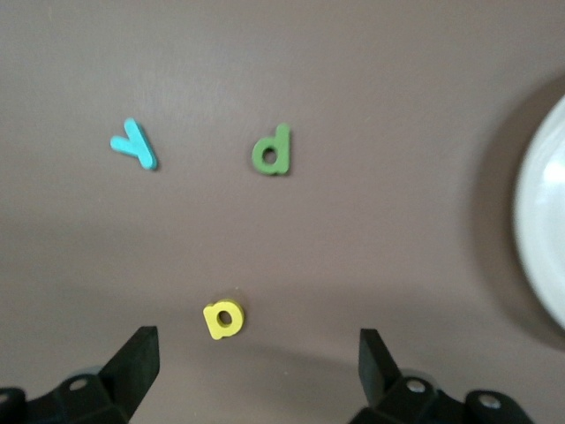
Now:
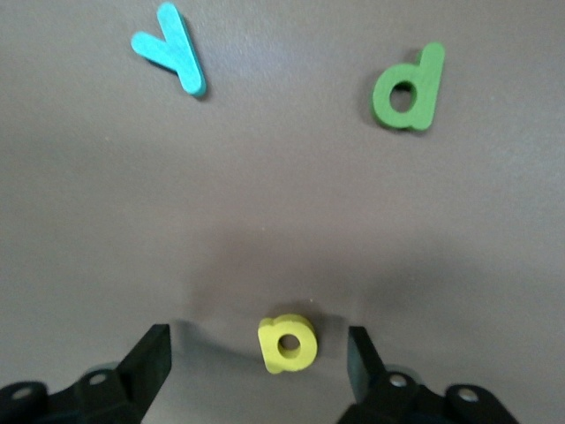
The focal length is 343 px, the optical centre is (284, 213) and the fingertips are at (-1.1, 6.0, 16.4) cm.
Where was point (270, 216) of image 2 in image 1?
[204, 236]
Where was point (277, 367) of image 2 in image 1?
[218, 335]
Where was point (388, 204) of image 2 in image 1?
[271, 220]
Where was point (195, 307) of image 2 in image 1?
[163, 304]
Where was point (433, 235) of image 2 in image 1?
[301, 236]
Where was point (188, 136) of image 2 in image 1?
[148, 193]
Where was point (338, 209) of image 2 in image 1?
[243, 227]
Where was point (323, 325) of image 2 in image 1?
[247, 304]
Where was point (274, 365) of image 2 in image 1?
[216, 333]
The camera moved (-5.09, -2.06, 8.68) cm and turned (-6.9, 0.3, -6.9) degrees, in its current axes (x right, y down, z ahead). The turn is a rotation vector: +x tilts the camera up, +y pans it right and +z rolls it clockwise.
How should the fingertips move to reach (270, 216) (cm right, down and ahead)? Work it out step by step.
In image 1: (204, 236)
Lens distortion: small
Corrected for the turn = (204, 236) rotated by (6.9, -0.3, 6.9) degrees = (202, 185)
Parallax in x = 202 - 270 = -68 px
Pixels from centre = 202 - 284 = -82 px
Depth = (focal length * move right - pixels from centre * move ahead) / parallax = (343 * (-5.09) - (-82) * 8.68) / (-68) = (-1745.87 - (-711.76)) / (-68) = -1034.11 / (-68) = 15.2 cm
Right of the camera = (x - centre x) * depth / focal length = (270 - 284) * 15.2 / 343 = -0.6 cm
Down from the camera = (y - centre y) * depth / focal length = (216 - 213) * 15.2 / 343 = 0.1 cm
From the fingertips = (right, down, depth) - fingertips = (-0.6, 0.1, 15.2) - (-1.1, 6.0, 16.4) = (0.5, -5.9, -1.2) cm
Between the fingers? no
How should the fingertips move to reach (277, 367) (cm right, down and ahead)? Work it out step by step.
In image 1: (218, 335)
Lens distortion: small
Corrected for the turn = (218, 335) rotated by (6.9, -0.3, 6.9) degrees = (207, 282)
Parallax in y = 282 - 367 = -85 px
Pixels from centre = 282 - 213 = 69 px
Depth = (focal length * move down - pixels from centre * move ahead) / parallax = (343 * (-2.06) - 69 * 8.68) / (-85) = (-706.58 - 598.92) / (-85) = -1305.5 / (-85) = 15.4 cm
Right of the camera = (x - centre x) * depth / focal length = (277 - 284) * 15.4 / 343 = -0.3 cm
Down from the camera = (y - centre y) * depth / focal length = (367 - 213) * 15.4 / 343 = 6.9 cm
From the fingertips = (right, down, depth) - fingertips = (-0.3, 6.9, 15.4) - (-1.1, 6.0, 16.4) = (0.8, 0.9, -1.0) cm
Between the fingers? yes
